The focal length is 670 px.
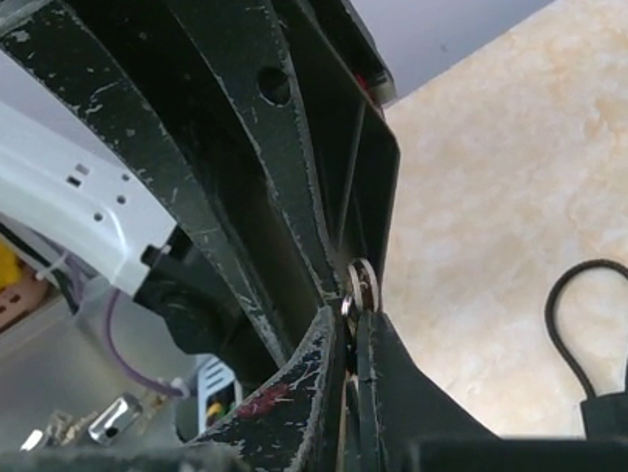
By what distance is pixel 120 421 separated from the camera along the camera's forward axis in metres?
0.573

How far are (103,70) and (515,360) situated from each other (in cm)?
33.3

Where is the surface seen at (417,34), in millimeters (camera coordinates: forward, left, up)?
(718, -113, 218)

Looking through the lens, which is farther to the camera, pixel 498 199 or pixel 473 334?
pixel 498 199

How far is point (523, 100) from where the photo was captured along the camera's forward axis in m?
0.588

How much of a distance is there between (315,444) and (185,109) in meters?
0.111

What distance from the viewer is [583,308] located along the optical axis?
0.410 meters

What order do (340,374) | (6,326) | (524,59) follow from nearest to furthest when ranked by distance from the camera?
(340,374)
(524,59)
(6,326)

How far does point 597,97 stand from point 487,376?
0.264m

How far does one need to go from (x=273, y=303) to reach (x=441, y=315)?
1.053 feet

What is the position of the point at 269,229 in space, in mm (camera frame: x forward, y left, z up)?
(180, 12, 2)

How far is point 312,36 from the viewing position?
0.569ft

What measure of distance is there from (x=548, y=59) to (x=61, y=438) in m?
0.560

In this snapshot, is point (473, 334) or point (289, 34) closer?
point (289, 34)

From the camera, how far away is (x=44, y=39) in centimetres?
15.0

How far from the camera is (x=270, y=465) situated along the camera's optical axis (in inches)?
2.75

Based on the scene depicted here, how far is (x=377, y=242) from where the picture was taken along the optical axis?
0.196 meters

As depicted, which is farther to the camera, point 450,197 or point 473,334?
point 450,197

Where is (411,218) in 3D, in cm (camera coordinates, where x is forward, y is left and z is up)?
(56.8, -8.4, 1.5)

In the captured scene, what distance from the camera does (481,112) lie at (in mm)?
611

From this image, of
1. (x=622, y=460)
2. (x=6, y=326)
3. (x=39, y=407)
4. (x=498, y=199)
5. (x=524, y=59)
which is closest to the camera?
(x=622, y=460)

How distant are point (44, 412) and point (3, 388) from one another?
10.8 centimetres

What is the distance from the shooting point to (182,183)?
17.0 cm
